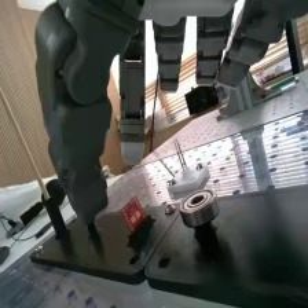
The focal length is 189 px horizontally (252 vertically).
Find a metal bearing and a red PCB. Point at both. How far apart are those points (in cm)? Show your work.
Metal bearing: at (200, 208), depth ≈ 10.9 cm
Red PCB: at (134, 215), depth ≈ 15.4 cm
Gap in the image plane ≈ 4.6 cm
Depth gap = 15.4 − 10.9 = 4.5 cm
Straight-line distance = √(gap in the image plane² + depth gap²) = √(4.6² + 4.5²) = 6.4 cm
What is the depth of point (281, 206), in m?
0.11
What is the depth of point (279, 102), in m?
0.35
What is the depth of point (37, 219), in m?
0.81
